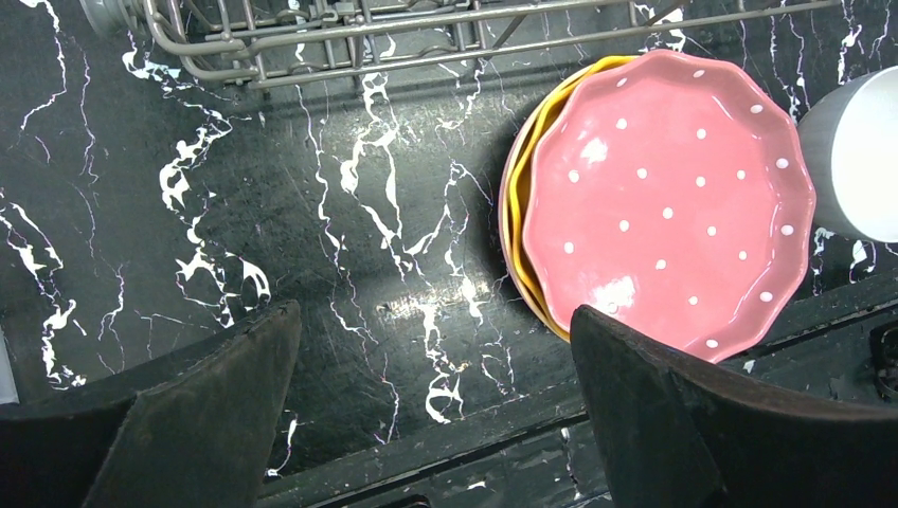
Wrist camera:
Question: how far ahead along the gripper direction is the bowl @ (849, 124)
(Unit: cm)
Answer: 17.2 centimeters.

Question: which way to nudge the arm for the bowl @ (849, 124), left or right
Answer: Right.

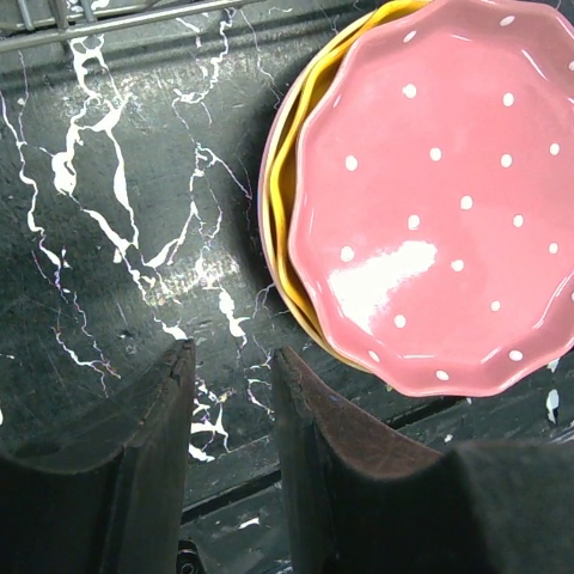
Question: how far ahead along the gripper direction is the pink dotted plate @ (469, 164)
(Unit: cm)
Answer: 13.6 centimeters.

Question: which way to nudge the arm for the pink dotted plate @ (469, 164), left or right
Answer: Right.

